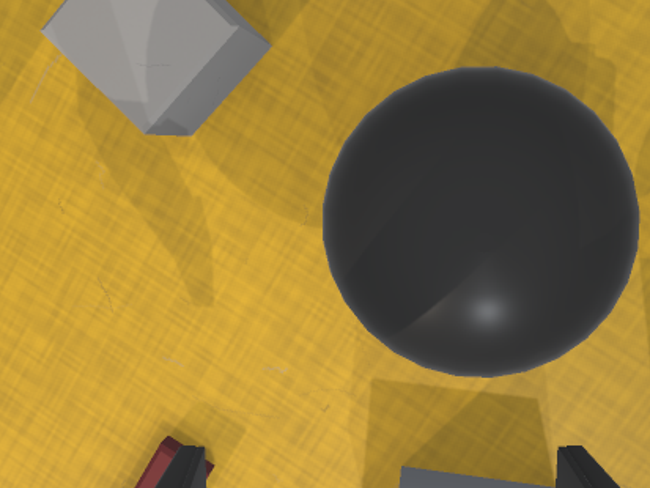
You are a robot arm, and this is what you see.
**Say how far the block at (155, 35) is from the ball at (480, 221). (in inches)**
3.4

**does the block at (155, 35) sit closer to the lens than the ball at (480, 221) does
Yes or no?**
No

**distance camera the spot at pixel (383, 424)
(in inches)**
8.0

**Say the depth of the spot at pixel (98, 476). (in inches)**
8.6

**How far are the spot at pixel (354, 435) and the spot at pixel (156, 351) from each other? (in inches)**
2.4

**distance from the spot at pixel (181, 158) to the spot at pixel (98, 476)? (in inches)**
3.9

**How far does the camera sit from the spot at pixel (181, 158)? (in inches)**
8.0

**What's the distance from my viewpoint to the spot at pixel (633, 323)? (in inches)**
7.5

